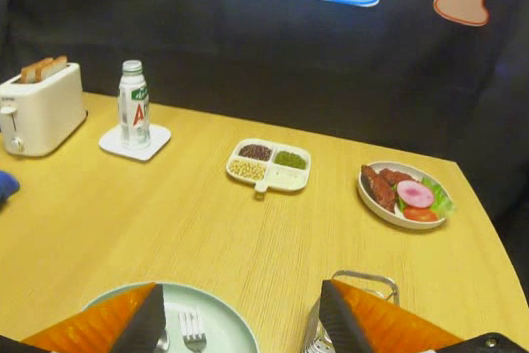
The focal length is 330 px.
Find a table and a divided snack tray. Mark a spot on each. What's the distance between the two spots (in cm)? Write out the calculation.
Table: pixel (161, 237), depth ≈ 42.5 cm
Divided snack tray: pixel (269, 165), depth ≈ 58.9 cm
Offset in the image plane ≈ 19.3 cm
Depth offset = 58.9 - 42.5 = 16.4 cm
Total distance = sqrt(offset in the image plane^2 + depth offset^2) = sqrt(19.3^2 + 16.4^2) = 25.3 cm
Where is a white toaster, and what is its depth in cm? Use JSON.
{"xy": [38, 107], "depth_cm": 51.2}
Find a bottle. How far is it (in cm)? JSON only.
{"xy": [134, 104], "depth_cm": 55.9}
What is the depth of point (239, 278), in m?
0.37
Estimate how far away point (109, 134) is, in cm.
66.5
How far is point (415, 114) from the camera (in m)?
0.62
